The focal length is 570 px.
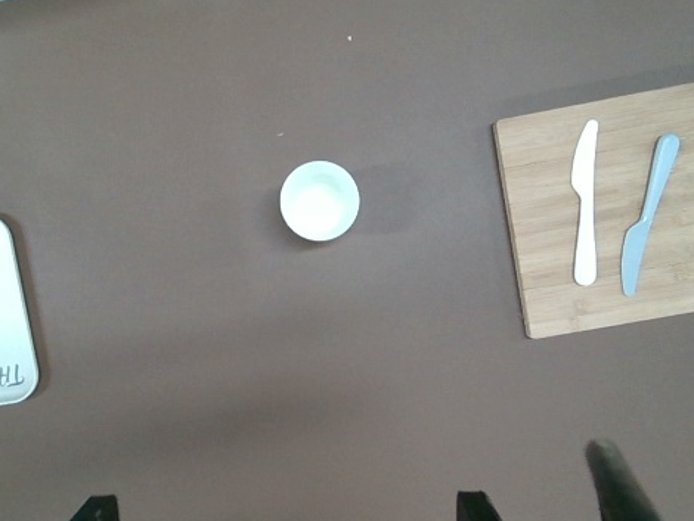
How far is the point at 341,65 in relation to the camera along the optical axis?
2.076 feet

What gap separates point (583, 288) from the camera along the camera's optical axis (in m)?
0.622

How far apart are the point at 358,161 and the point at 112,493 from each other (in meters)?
0.477

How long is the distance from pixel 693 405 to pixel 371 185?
1.416ft

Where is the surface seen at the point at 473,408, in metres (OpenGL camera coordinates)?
(0.141, -0.166, -0.637)

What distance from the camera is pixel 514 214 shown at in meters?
0.622

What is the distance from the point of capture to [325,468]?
0.640 m

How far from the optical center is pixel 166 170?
637mm

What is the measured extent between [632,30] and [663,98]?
8.1cm

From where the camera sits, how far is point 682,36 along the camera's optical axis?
62.9 centimetres

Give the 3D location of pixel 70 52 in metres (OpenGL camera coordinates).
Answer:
(-0.309, 0.232, -0.636)

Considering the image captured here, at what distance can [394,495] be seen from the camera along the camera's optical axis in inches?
25.17

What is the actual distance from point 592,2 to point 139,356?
2.064ft

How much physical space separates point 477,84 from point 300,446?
1.462 feet

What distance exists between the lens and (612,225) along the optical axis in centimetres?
62.0

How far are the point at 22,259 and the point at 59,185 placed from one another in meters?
0.096

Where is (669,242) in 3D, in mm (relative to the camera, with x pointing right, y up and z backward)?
(343, 18, -620)

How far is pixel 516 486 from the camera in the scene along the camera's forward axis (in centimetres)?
63.8
